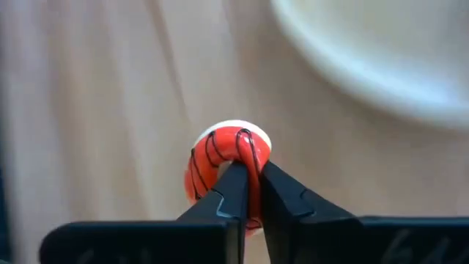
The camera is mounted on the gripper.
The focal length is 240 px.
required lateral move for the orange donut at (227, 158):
left
